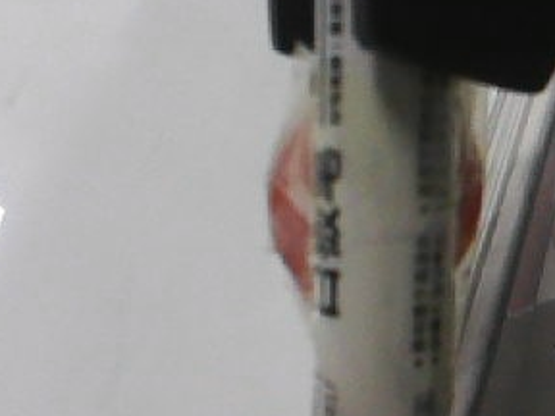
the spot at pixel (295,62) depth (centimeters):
10.5
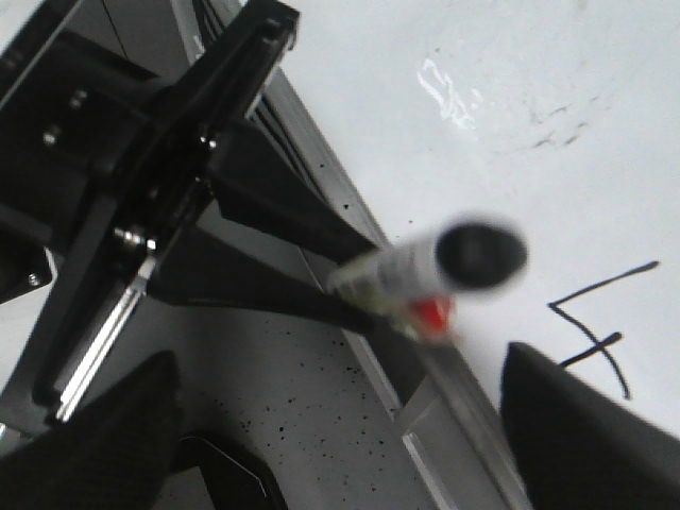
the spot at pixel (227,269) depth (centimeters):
15.2
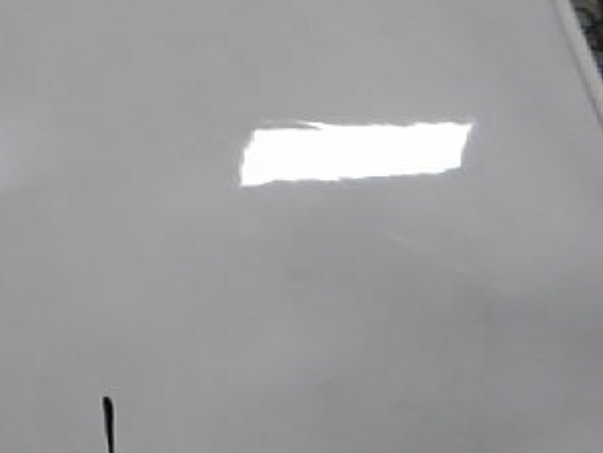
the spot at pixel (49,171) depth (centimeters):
29.4
